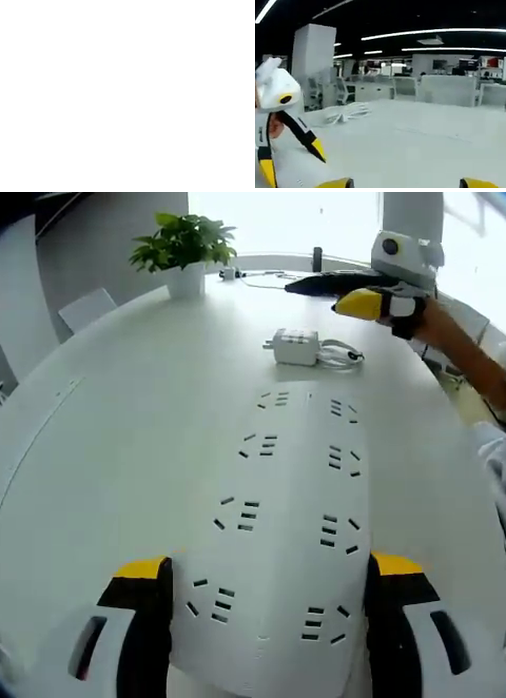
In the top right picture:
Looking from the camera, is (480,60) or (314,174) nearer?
(314,174)

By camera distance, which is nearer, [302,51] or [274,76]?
[274,76]

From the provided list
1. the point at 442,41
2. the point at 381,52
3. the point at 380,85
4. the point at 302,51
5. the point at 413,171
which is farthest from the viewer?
the point at 381,52

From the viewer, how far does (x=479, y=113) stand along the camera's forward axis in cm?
74.4

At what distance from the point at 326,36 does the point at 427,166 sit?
4.80m

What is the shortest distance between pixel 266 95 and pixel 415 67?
492.0 cm

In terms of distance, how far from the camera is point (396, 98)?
9.430ft

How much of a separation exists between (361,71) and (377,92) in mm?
2403

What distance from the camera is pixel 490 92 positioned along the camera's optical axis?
1888mm

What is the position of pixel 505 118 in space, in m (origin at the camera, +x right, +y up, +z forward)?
(0.576, -0.103, 0.638)

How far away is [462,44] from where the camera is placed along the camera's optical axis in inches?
178.92

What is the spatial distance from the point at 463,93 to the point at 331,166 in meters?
1.15

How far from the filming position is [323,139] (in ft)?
1.44

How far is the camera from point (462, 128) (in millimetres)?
519

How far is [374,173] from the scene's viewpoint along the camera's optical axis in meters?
0.28

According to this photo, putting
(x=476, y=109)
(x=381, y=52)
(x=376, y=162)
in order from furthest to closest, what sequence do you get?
(x=381, y=52) → (x=476, y=109) → (x=376, y=162)

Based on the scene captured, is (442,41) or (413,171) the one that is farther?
(442,41)

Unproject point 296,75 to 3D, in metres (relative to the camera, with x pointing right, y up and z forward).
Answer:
(-2.302, 0.529, 4.303)

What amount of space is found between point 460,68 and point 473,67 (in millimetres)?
432

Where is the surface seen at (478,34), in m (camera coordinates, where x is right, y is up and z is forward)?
(2.710, 1.779, 4.106)

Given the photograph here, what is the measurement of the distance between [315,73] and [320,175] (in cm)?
430.4

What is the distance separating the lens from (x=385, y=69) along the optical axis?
518.8 cm

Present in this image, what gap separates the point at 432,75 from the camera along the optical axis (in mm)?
1367
